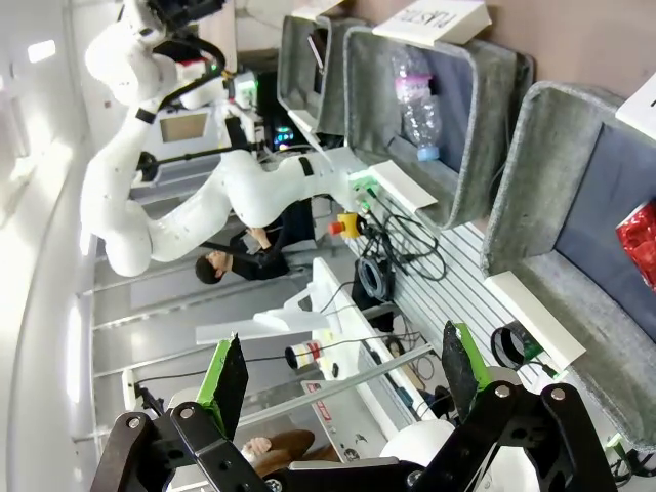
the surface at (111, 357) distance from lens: 2.88 m
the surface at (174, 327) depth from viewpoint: 3.22 m
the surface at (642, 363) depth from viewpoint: 0.27 m
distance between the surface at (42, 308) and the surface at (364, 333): 2.73 m
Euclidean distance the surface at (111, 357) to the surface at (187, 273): 1.21 m
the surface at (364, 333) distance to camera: 1.05 m
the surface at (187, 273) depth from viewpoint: 3.74 m
